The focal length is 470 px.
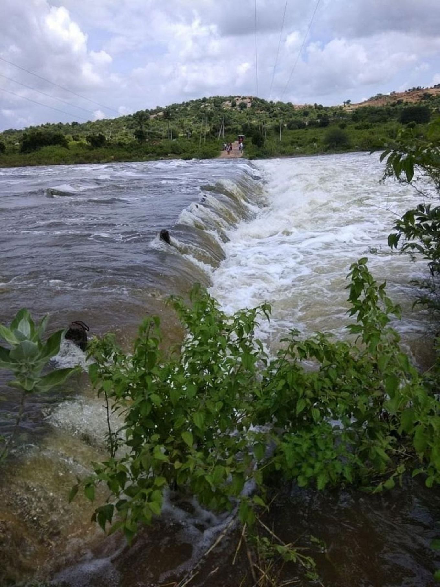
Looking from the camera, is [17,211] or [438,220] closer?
[438,220]

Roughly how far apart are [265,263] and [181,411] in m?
6.99

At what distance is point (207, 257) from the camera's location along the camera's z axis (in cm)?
933

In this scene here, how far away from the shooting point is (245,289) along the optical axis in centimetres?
782

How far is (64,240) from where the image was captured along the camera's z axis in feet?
33.5

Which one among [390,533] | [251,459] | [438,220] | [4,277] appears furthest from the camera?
[4,277]

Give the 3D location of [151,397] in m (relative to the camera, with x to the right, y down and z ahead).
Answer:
(-0.35, 0.53, 2.39)

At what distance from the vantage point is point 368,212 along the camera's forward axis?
44.8 feet

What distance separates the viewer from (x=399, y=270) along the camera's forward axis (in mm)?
8250

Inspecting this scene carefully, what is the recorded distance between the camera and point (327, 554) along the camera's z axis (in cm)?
282

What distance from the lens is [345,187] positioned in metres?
18.4

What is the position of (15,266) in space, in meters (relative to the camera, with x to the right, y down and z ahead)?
(-3.57, -0.47, 8.20)

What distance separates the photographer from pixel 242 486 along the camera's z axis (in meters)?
2.29

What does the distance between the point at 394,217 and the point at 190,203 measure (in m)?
5.72

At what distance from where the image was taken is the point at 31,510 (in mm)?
3008

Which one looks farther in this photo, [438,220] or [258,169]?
[258,169]

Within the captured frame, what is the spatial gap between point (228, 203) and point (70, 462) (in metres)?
12.1

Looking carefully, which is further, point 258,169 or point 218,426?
point 258,169

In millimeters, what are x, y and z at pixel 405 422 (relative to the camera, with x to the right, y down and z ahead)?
(838, 582, 2127)

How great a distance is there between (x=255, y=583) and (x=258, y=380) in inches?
85.9

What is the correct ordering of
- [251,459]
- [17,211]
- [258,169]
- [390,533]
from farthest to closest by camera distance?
[258,169] > [17,211] > [390,533] > [251,459]

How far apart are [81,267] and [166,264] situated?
143cm

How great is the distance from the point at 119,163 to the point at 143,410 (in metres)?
42.5
